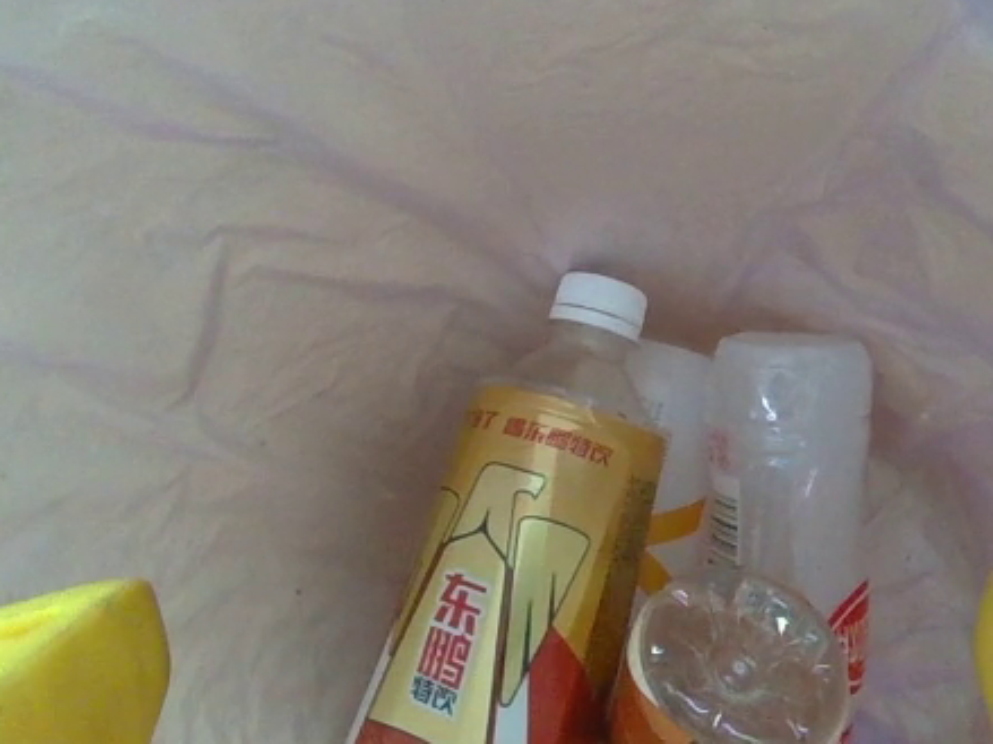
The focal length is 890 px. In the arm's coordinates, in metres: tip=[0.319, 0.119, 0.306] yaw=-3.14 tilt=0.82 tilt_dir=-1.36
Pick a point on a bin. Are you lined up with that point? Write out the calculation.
Bin: at (883, 39)
Spot straight below the gripper: (696, 610)
Error right in the picture: about 0.046 m
Error up in the picture: about 0.087 m
Picture right, in the arm's axes = (cos(yaw), sin(yaw)) = (cos(-3.14), sin(-3.14)) = (-1.000, -0.002)
Picture up, in the arm's axes = (-sin(yaw), cos(yaw)) = (0.002, -1.000)
Move = error right * picture right + error up * picture up = 0.046 * (-1.000, -0.002) + 0.087 * (0.002, -1.000) = (-0.046, -0.087) m
New position = tip + move = (0.319, 0.119) + (-0.046, -0.087) = (0.273, 0.032) m
Length of the move = sqrt((-0.046)^2 + (-0.087)^2) = 0.098 m
Lined up (within 0.02 m)? 0.098 >= 0.02, so no
